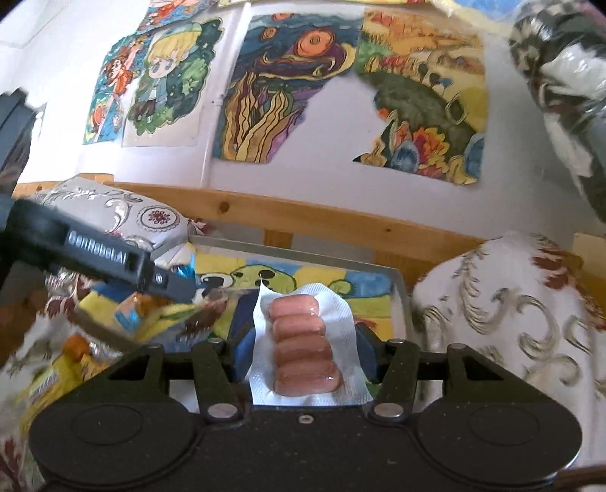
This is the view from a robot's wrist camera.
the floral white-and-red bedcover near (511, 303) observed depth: 0.22 meters.
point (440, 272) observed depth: 0.34 meters.
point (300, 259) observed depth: 0.43 meters.
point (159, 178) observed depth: 0.59 meters.
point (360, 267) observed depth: 0.41 meters.
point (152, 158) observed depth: 0.58 meters.
